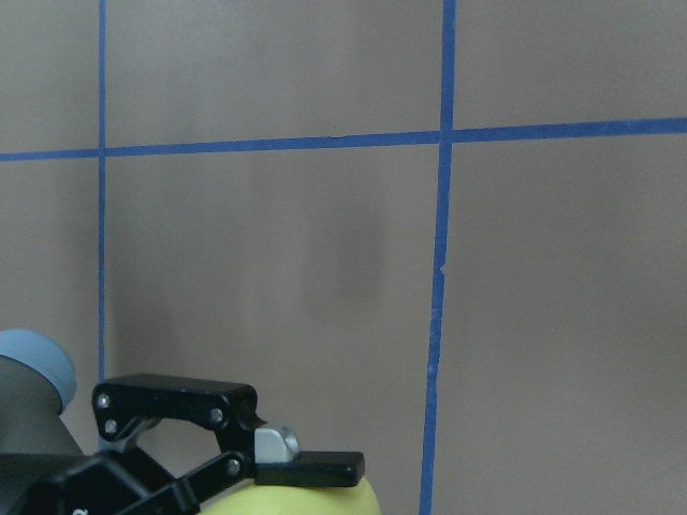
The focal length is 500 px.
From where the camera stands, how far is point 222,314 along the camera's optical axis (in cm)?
49.8

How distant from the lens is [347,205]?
0.429 meters

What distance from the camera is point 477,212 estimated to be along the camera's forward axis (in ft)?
1.244

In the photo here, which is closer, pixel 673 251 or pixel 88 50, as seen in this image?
pixel 673 251

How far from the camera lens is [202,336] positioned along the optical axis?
1.676 ft

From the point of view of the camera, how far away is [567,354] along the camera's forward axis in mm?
355

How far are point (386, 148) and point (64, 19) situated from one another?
0.450 m

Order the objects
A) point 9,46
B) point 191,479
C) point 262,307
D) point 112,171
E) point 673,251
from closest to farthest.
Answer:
point 191,479, point 673,251, point 262,307, point 112,171, point 9,46

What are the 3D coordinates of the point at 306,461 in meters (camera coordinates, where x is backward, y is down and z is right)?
(-0.201, 0.084, -0.015)

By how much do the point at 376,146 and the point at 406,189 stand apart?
45mm

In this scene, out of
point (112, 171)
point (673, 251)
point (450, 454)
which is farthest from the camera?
point (112, 171)

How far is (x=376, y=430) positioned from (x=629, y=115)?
12.19 inches

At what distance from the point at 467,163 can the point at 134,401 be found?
11.17 inches

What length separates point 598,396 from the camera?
1.138ft

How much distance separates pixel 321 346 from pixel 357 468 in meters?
0.241

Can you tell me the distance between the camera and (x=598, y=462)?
349 mm

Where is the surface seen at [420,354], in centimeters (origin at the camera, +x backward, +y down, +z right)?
(-40.5, 8.1, 6.2)

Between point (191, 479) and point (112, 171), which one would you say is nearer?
point (191, 479)

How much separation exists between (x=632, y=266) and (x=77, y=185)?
58.0cm

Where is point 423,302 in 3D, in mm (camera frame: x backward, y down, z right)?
(-402, 38, 65)

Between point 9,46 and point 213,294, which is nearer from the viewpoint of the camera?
point 213,294

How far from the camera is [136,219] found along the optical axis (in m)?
0.547

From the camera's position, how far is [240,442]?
20.0cm
